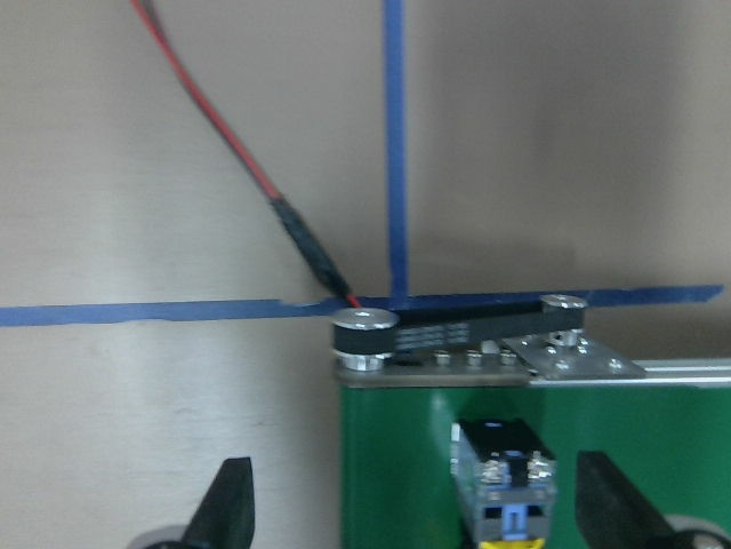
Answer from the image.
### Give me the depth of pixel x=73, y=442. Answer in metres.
0.304 m

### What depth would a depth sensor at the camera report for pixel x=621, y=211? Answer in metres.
0.310 m

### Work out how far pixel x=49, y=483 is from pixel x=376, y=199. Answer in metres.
0.250 m

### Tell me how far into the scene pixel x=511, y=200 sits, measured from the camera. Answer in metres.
0.302 m

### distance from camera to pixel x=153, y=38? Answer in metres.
0.268 m

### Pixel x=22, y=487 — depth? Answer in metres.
0.306 m

